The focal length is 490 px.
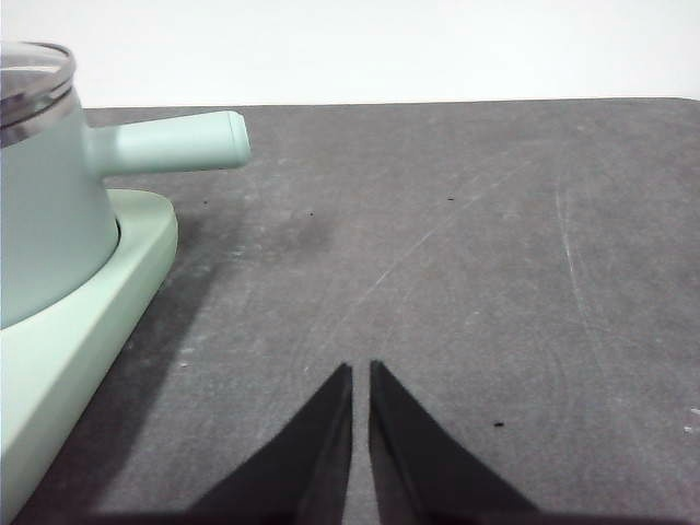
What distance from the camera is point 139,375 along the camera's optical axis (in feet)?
0.92

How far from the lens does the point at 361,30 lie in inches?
25.04

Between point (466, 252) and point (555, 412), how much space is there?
0.15 m

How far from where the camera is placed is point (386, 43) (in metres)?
0.64

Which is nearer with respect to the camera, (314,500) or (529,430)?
(314,500)

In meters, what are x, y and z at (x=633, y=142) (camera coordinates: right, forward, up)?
(0.300, 0.542, 0.129)

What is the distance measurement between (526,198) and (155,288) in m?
0.32

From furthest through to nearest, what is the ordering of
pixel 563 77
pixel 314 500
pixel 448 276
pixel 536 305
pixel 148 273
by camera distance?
pixel 563 77
pixel 448 276
pixel 536 305
pixel 148 273
pixel 314 500

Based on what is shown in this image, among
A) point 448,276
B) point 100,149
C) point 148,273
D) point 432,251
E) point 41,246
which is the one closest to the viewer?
point 41,246

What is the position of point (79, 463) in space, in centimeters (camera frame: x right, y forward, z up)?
(-13.2, 23.4, -9.6)

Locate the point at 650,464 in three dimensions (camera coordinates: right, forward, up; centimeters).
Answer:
(13.4, 22.7, -9.3)

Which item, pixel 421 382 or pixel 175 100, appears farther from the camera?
pixel 175 100

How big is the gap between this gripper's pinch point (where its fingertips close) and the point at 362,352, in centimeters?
16.9

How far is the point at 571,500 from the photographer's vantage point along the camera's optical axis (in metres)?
0.21

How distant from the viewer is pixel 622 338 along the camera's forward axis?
0.29m

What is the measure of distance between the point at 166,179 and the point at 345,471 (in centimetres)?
45.0

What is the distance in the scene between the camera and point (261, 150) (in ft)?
1.81

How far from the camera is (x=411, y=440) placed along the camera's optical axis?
8.4 centimetres

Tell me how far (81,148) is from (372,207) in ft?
0.80

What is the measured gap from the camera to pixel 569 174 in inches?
18.90

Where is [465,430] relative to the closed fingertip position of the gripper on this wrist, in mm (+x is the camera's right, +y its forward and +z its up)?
(52, 121, -54)

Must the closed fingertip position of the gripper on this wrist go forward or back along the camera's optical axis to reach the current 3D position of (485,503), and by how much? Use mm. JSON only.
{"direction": "back", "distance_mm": 56}

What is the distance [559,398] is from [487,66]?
20.35 inches

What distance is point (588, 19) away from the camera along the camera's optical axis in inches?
24.35

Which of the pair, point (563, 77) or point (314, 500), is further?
point (563, 77)

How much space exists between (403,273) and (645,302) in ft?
0.52

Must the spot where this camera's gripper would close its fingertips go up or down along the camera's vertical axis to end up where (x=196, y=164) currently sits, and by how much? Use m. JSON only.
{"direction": "up", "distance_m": 0.083}
